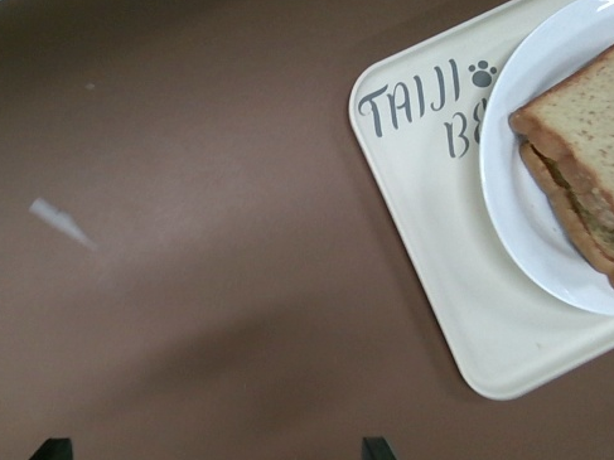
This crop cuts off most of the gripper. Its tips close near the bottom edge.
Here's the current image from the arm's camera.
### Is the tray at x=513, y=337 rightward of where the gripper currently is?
yes

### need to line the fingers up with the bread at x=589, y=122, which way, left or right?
Looks like right.

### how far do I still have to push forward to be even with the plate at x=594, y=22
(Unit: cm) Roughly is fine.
Around 19 centimeters to go.

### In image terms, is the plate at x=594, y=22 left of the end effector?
no

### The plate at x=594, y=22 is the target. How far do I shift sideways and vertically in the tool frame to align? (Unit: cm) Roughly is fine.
You'd move 25 centimeters right and 21 centimeters up.

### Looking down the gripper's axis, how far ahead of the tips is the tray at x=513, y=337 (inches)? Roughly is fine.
Approx. 8 inches.

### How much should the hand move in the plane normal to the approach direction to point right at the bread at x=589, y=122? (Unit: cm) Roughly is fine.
It's 23 centimeters right and 14 centimeters up in the gripper's frame.

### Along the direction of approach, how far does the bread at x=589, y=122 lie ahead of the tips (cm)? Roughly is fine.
Around 16 centimeters to go.

